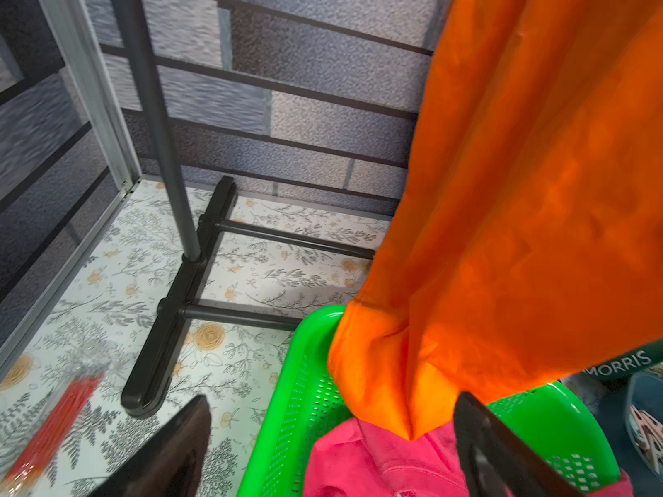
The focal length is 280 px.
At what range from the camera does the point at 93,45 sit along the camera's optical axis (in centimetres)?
41.7

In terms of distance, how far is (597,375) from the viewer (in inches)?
18.29

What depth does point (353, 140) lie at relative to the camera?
54.1cm

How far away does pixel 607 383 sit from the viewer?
476mm

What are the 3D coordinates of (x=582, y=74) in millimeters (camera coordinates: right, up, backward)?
(140, 91, -157)

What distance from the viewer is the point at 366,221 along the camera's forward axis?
60.7 cm

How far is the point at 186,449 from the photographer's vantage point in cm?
8.0

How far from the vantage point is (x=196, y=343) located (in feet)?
1.259

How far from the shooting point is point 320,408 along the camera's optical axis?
0.365 metres

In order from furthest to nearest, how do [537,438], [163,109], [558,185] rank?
[537,438]
[163,109]
[558,185]

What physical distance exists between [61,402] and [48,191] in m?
0.285

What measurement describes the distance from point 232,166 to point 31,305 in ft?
1.238

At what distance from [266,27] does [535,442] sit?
2.150ft

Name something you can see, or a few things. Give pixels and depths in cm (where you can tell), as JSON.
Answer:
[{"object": "hanging orange fabric t-shirt", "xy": [551, 215], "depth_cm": 15.3}, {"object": "green perforated plastic basket", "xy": [296, 409]}]

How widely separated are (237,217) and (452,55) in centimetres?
41.6

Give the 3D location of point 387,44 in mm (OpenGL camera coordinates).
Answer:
(87, 296, -431)

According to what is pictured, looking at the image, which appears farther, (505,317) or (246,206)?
(246,206)

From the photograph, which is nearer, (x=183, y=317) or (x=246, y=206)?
(x=183, y=317)
